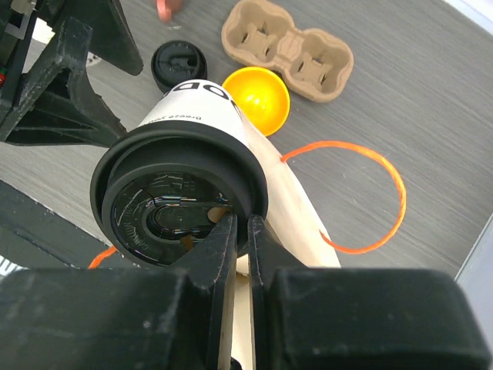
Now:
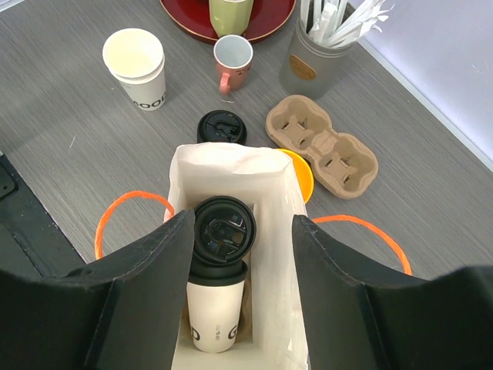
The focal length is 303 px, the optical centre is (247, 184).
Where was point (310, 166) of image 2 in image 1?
[281, 77]
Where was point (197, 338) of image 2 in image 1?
hidden
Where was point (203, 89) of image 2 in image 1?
[143, 21]
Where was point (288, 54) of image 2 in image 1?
out of view
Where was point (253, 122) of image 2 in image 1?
[208, 44]
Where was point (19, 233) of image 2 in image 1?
[20, 228]
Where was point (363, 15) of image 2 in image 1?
out of view
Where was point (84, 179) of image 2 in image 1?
[57, 159]
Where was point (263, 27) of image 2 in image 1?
out of view
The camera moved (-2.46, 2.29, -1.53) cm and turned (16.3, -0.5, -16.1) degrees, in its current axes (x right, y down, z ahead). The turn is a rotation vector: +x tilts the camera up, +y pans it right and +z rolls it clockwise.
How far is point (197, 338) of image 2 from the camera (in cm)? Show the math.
Same point in image 1: hidden, so can't triangulate
Depth ≈ 40.3 cm
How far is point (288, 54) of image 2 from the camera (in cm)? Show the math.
Same point in image 1: out of view, so can't triangulate
Depth ≈ 54.9 cm
